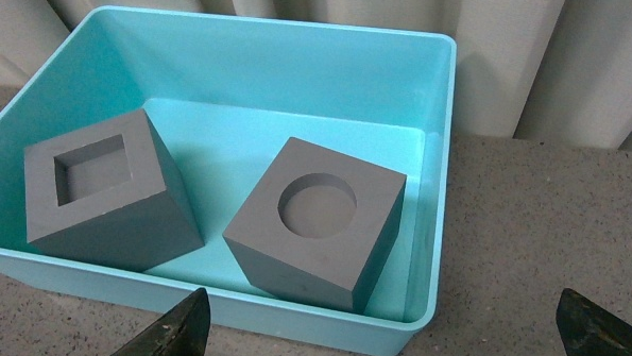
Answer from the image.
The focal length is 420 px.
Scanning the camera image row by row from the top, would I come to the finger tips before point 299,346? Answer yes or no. yes
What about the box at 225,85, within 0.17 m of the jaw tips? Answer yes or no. no
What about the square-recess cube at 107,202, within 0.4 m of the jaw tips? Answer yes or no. yes
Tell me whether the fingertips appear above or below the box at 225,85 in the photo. below
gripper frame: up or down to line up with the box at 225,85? down
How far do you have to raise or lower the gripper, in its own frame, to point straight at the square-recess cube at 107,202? down by 0.067 m
